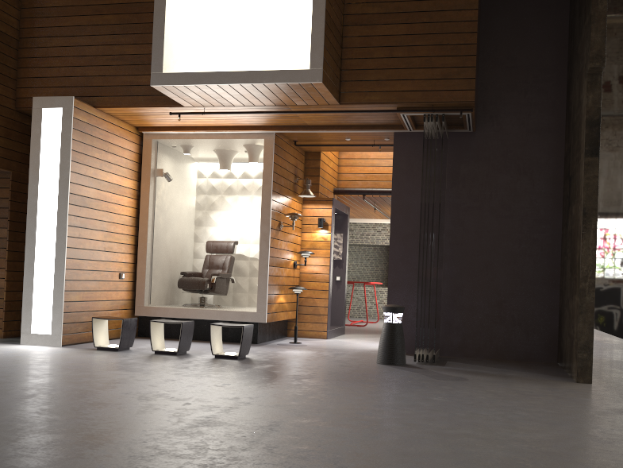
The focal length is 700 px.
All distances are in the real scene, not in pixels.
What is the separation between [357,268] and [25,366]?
14067 millimetres

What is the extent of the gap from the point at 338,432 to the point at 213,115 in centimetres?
604

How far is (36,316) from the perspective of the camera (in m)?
8.75

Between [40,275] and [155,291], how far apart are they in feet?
7.11

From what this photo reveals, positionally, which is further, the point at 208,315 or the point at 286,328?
the point at 286,328

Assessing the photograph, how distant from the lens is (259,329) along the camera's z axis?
10113 millimetres

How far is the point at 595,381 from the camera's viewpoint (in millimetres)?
7226

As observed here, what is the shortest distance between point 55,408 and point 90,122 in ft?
17.4

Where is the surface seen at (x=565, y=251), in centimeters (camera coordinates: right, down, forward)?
(314, 22, 859)

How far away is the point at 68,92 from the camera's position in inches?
371

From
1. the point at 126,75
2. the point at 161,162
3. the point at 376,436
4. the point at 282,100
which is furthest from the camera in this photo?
the point at 161,162

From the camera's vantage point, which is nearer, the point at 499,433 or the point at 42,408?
the point at 499,433

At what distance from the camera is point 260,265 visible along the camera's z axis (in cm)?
993

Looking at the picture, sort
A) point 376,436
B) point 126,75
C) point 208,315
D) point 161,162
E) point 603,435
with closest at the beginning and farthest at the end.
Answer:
point 376,436 → point 603,435 → point 126,75 → point 208,315 → point 161,162

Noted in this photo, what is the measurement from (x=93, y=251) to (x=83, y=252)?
0.22m

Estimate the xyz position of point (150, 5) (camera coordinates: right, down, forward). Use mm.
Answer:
(-2060, -2913, 9233)

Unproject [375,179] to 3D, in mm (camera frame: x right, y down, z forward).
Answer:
(1171, -978, 12807)

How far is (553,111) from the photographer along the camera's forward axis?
9264 millimetres

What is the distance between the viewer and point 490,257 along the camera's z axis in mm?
9316

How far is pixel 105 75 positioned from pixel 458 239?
16.8ft

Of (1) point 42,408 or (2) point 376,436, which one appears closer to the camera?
(2) point 376,436

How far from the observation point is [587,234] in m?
7.16

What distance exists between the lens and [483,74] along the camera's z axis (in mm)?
9527
